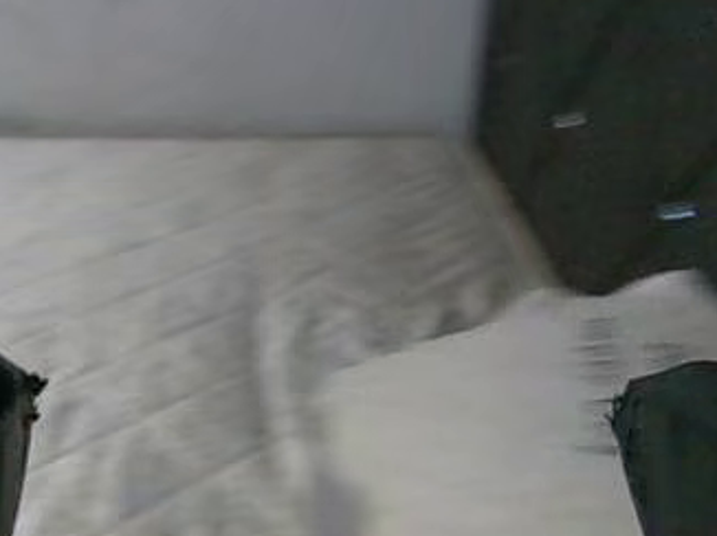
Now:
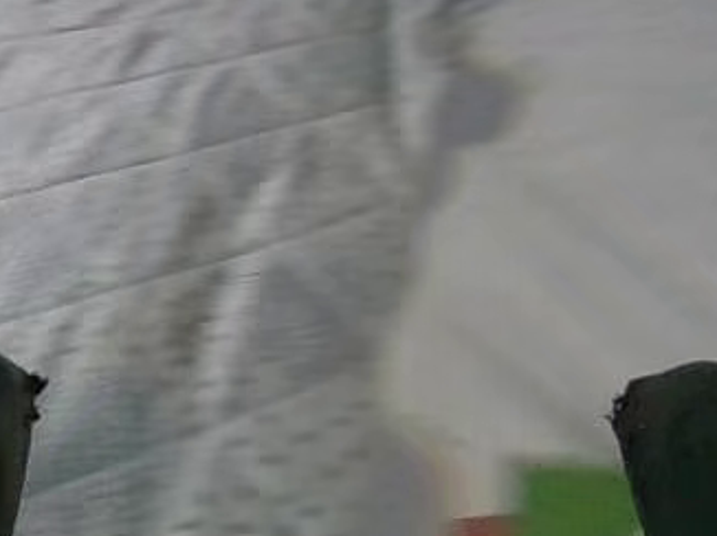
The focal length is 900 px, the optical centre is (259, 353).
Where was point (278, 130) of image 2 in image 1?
[185, 490]
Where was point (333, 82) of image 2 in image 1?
[222, 432]
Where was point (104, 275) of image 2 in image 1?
out of view
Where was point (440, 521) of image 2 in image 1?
out of view
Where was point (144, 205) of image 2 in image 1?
out of view
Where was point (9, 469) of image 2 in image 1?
on the gripper
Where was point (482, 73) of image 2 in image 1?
[340, 486]
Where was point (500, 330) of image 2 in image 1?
out of view
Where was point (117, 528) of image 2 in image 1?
out of view
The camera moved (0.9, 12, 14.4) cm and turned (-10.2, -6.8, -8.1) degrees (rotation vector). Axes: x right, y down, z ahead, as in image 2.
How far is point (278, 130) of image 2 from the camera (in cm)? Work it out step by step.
Match in image 1: (185, 490)
Lens distortion: small
With the camera's turn undone = (185, 490) rotated by (10.2, 6.8, 8.1) degrees = (285, 325)
Disparity in y = 325 − 130 = 195 px
Pixels from centre = 325 − 353 = -28 px
Depth = (focal length × move down − pixels from centre × move ahead) ÷ disparity = (900 × 12 − (-28) × 14.4) ÷ 195 = (10800 − (-403.2)) ÷ 195 = 11203.2 ÷ 195 = 57.5 cm
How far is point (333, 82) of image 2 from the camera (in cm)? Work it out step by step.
Match in image 1: (222, 432)
Lens distortion: small
With the camera's turn undone = (222, 432) rotated by (10.2, 6.8, 8.1) degrees = (329, 273)
Disparity in y = 273 − 82 = 191 px
Pixels from centre = 273 − 353 = -80 px
Depth = (focal length × move down − pixels from centre × move ahead) ÷ disparity = (900 × 12 − (-80) × 14.4) ÷ 191 = (10800 − (-1152)) ÷ 191 = 11952 ÷ 191 = 62.6 cm
